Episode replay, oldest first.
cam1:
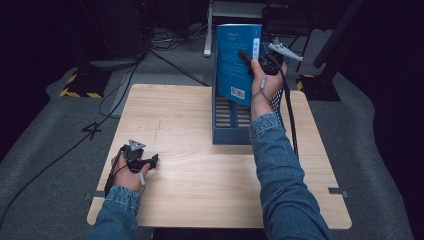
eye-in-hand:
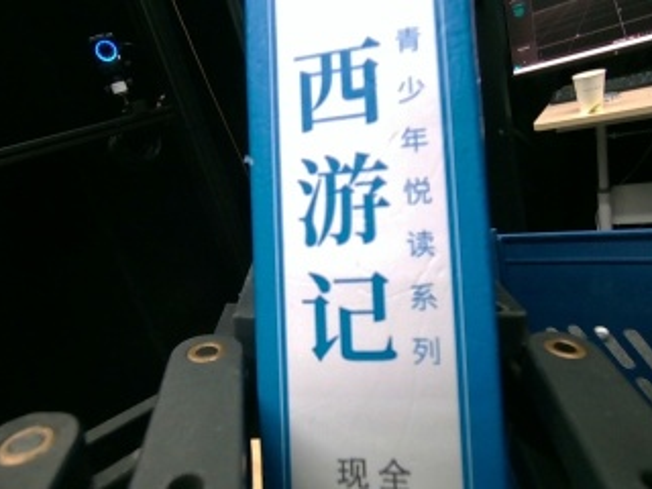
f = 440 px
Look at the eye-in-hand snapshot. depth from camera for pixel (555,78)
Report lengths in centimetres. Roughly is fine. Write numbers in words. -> One hundred seventy centimetres
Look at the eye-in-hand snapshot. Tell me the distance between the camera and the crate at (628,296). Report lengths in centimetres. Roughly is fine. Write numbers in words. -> Eighteen centimetres
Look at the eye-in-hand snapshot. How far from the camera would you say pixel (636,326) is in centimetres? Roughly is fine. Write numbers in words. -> Nineteen centimetres
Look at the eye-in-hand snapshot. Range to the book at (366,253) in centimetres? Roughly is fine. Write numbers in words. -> Seven centimetres
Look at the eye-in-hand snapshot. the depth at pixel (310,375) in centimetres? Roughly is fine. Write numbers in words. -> Seven centimetres
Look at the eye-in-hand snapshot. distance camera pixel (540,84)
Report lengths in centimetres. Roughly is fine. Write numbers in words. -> One hundred seventy-two centimetres
